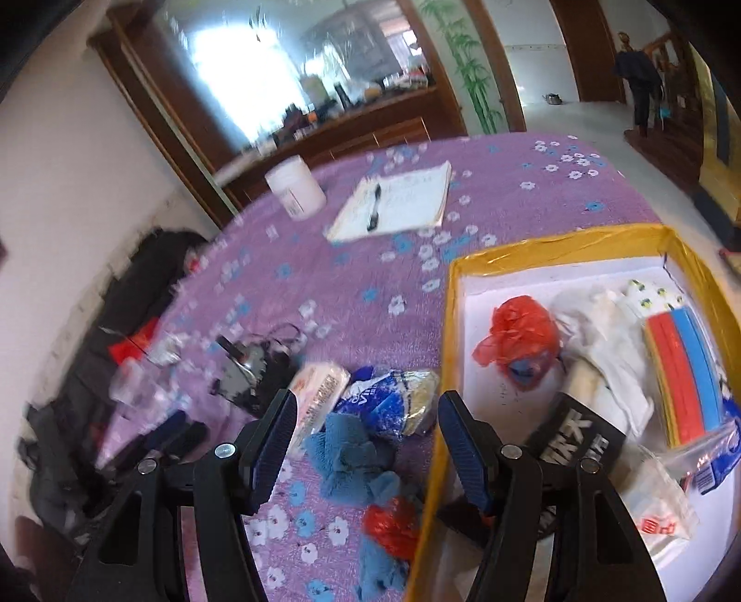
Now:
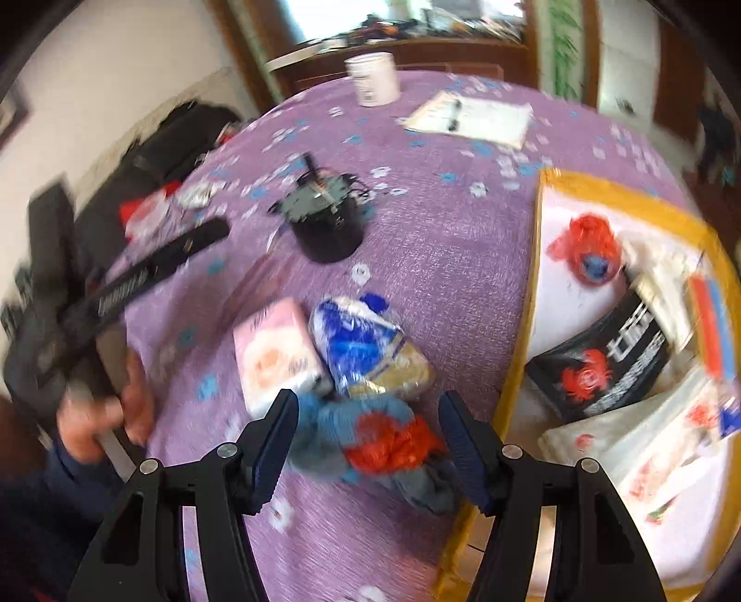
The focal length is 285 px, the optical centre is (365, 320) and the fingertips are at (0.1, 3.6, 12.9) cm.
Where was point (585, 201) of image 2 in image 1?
[509, 272]
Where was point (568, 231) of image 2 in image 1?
[492, 327]
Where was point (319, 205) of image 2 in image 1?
[244, 384]
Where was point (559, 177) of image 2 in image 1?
[472, 260]
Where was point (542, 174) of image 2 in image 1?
[453, 265]
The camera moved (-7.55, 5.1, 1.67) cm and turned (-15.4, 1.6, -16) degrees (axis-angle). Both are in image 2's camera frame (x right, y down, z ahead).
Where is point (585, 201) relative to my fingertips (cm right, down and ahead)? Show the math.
Match in image 1: (509, 272)
Lens distortion: too large to triangulate
Depth by eye ≈ 19.0 cm
Right of the camera ≈ 20.6 cm
Down from the camera ≈ -11.1 cm
From the fingertips = (right, down, depth) − fingertips = (20.6, -11.1, 19.0) − (0.1, 3.6, 12.9) = (20.5, -14.7, 6.1) cm
Is that point where the fingertips would close? no
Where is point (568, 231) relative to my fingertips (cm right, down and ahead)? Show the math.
Match in image 1: (492, 327)
Lens distortion: too large to triangulate
Depth by eye ≈ 17.0 cm
Right of the camera ≈ 15.6 cm
Down from the camera ≈ -6.8 cm
From the fingertips = (right, down, depth) − fingertips = (15.6, -6.8, 17.0) − (0.1, 3.6, 12.9) = (15.5, -10.4, 4.1) cm
Is that point where the fingertips would close? no
